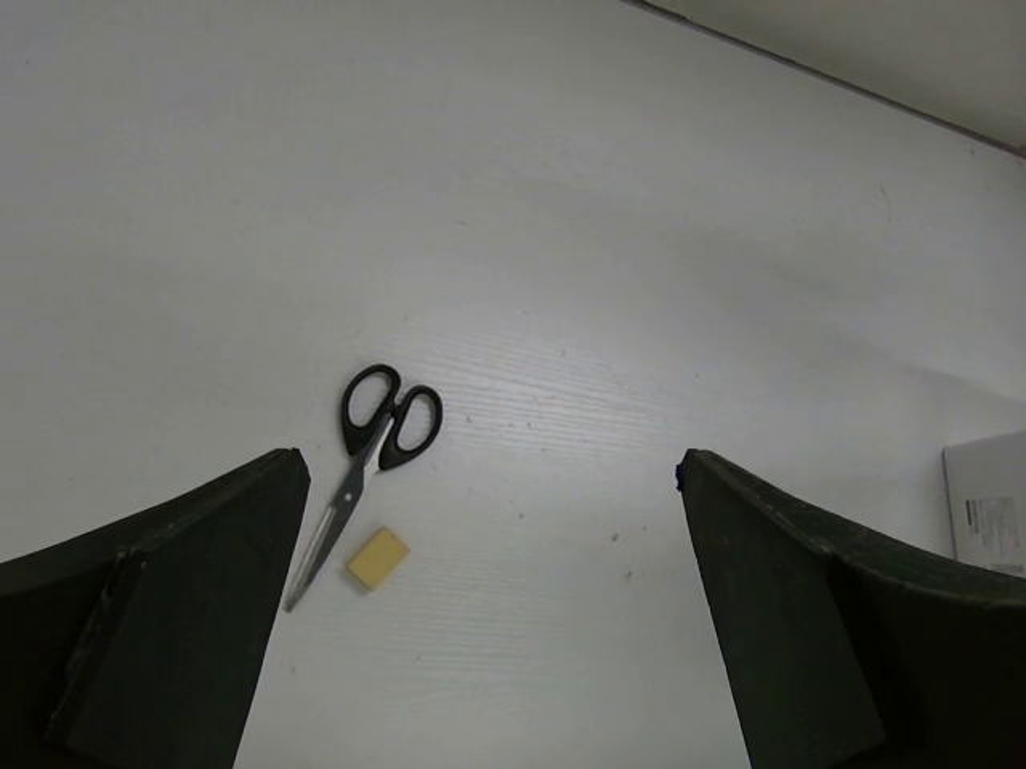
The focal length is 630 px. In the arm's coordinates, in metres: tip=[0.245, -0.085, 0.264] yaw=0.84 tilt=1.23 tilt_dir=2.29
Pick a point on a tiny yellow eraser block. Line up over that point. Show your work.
Tiny yellow eraser block: at (382, 553)
Going straight down, the gripper lands at: (368, 544)
Error right in the picture ≈ 0.009 m
Error up in the picture ≈ -0.005 m
Picture right, in the arm's axes = (cos(yaw), sin(yaw)) = (cos(0.84), sin(0.84)) = (0.667, 0.745)
Picture up, in the arm's axes = (-sin(yaw), cos(yaw)) = (-0.745, 0.667)
Move = error right × picture right + error up × picture up = 0.009 × (0.667, 0.745) + (-0.005) × (-0.745, 0.667) = (0.010, 0.003) m
Target = tip + move = (0.245, -0.085) + (0.010, 0.003) = (0.255, -0.082) m
Distance to move = √(0.010² + 0.003²) = 0.010 m
Lined up already (within 0.02 m)? 0.010 < 0.02, so yes
